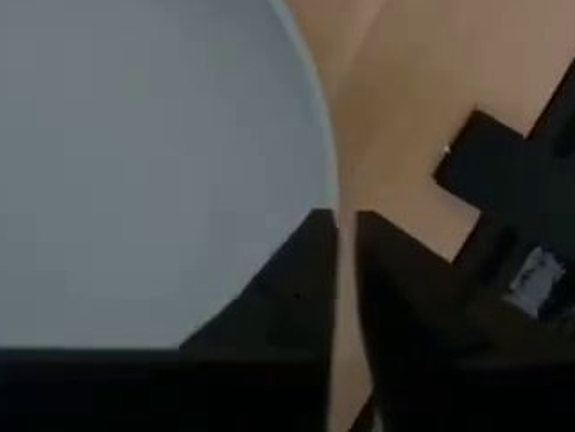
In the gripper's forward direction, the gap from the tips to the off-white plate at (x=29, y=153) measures 0.065 meters.
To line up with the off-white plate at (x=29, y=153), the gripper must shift left.
